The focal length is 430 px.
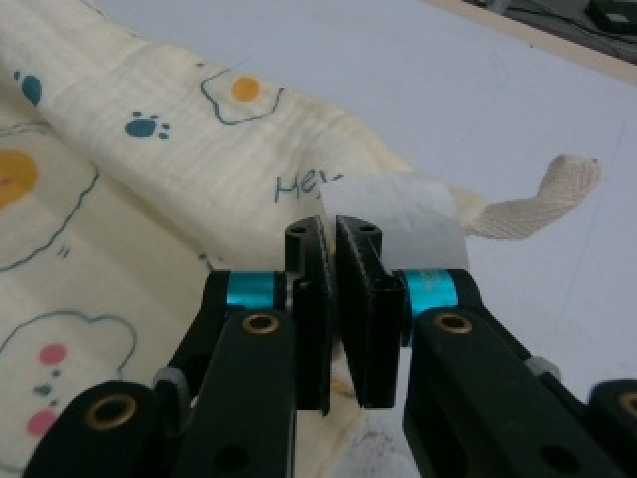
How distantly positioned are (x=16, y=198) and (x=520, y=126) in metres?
0.260

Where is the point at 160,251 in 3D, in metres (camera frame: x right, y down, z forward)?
(-0.065, 0.005, 0.171)

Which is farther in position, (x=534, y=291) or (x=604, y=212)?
(x=604, y=212)

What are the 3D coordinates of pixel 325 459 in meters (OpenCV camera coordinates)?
(0.002, 0.069, 0.135)

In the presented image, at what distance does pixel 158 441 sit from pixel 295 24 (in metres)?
0.290

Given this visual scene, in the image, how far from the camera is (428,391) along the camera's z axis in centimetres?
6.9

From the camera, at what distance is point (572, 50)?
314 millimetres

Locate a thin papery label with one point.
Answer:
(397, 214)

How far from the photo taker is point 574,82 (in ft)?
0.947

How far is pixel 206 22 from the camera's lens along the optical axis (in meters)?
0.275

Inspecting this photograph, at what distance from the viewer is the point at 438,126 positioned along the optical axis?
0.242 meters

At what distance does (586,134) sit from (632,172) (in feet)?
0.104

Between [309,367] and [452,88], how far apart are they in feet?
0.768

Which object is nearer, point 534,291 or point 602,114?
point 534,291

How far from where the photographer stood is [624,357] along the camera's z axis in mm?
175

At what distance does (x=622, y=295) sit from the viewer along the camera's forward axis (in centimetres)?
19.2

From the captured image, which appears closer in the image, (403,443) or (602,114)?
(403,443)

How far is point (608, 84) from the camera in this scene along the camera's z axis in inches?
11.53
